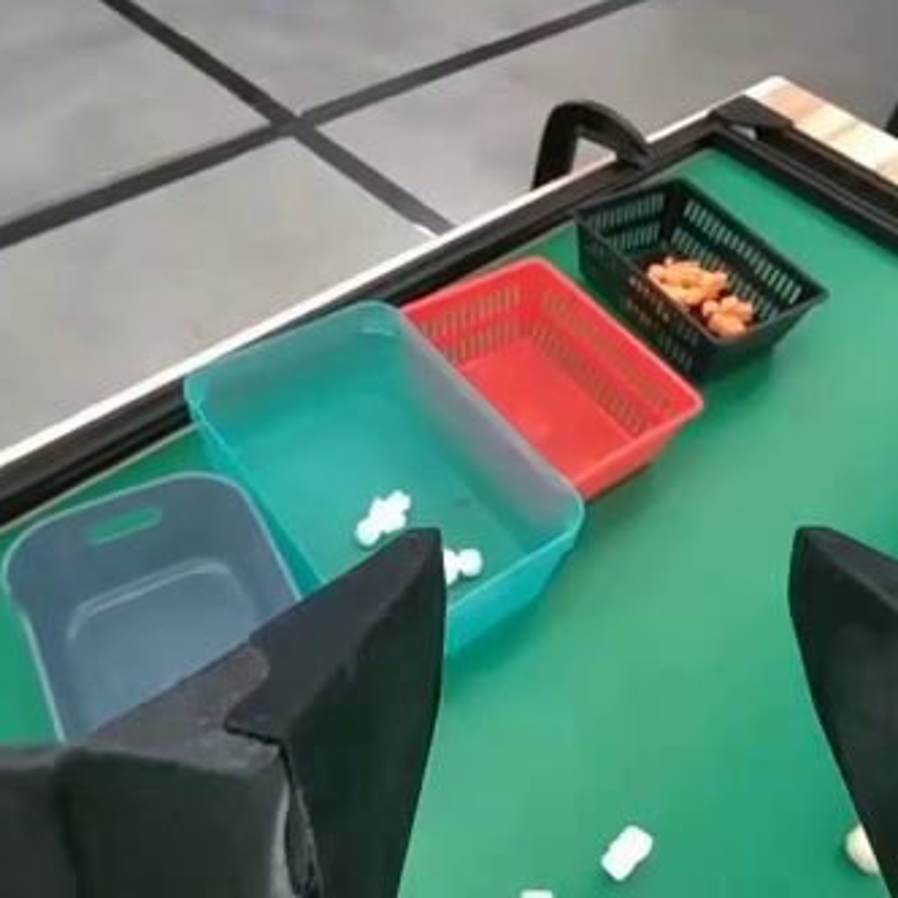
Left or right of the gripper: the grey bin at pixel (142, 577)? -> Left.
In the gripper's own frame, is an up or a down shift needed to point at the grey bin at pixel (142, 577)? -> Down.
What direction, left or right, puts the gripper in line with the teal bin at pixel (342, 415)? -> Left.
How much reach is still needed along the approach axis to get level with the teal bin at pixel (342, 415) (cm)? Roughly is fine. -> 39 cm.
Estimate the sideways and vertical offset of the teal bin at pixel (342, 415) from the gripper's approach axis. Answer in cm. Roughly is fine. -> Left 13 cm, then down 12 cm.
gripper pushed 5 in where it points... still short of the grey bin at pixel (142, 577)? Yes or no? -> Yes.
